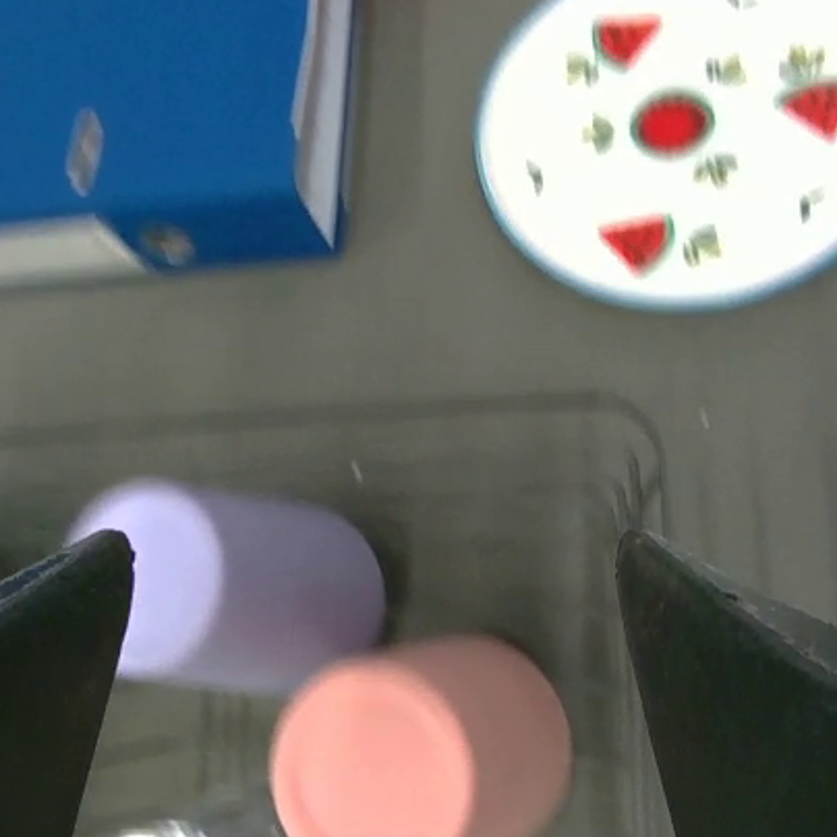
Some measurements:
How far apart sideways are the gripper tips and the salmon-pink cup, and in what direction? 13mm right
